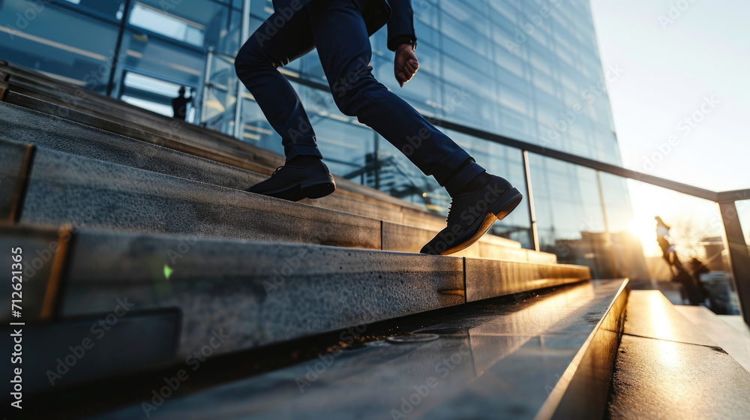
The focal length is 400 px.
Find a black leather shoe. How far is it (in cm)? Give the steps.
Position in the image: (474, 216)
Edges: (422, 253), (511, 185)
Apparent span = √((511 − 422)² + (253 − 185)²) = 112 px
Actual span ≈ 23.9 cm
Distance = focal length × actual span / apparent span = 400 × 23.9 / 112 = 85.4 cm
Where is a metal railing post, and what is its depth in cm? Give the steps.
Position in the image: (530, 202)
Edges: (524, 150), (536, 250)
Apparent span = √((536 − 524)² + (250 − 150)²) = 101 px
Actual span ≈ 53.2 cm
Distance = focal length × actual span / apparent span = 400 × 53.2 / 101 = 210.7 cm
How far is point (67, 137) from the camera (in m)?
0.809
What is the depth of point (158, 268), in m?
0.429
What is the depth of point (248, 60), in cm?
100.7
